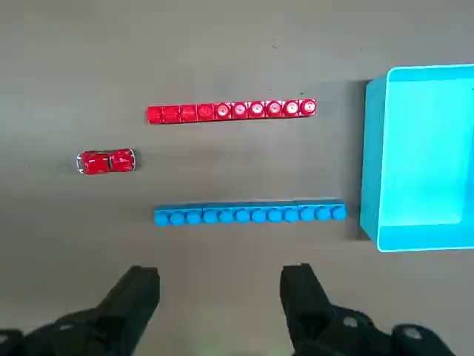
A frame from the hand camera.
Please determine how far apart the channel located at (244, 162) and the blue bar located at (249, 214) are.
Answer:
4 in.
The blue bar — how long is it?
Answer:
15 in.
